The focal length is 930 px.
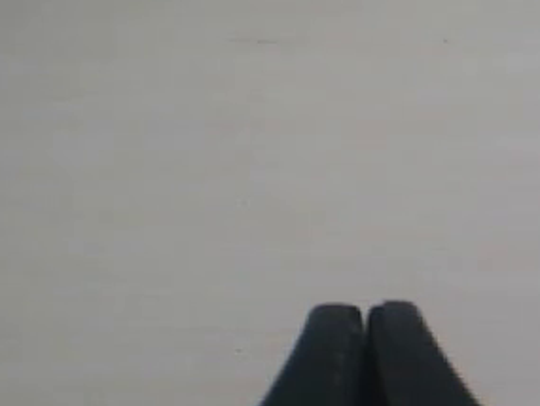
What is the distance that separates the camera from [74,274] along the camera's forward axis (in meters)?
0.410

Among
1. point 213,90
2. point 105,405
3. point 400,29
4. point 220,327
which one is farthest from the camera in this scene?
point 400,29

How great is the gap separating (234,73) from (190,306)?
7.47 inches

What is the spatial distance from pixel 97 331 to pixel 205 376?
51mm

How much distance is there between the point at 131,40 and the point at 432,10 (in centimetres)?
19.3

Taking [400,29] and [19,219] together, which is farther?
[400,29]

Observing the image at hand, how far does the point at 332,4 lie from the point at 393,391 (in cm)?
53.2

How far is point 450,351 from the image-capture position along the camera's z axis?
0.362 metres

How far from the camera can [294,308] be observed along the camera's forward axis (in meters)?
0.386

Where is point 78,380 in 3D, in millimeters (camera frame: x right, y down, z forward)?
(-70, 65, 363)

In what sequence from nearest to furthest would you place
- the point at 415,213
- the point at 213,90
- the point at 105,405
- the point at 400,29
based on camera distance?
the point at 105,405 < the point at 415,213 < the point at 213,90 < the point at 400,29

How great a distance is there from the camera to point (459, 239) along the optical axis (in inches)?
16.28

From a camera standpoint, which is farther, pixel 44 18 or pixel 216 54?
pixel 44 18

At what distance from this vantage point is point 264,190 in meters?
0.449

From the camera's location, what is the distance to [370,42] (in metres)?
0.562

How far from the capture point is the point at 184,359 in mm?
369

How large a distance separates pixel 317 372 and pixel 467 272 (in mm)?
309

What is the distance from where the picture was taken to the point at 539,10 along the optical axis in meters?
0.589

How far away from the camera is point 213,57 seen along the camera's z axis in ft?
1.820

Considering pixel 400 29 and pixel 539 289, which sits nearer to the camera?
pixel 539 289

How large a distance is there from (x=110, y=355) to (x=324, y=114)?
187mm

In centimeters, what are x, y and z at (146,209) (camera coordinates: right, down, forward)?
(-5.7, 0.3, 44.2)

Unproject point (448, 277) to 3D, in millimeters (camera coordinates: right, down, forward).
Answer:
(75, 32, 394)
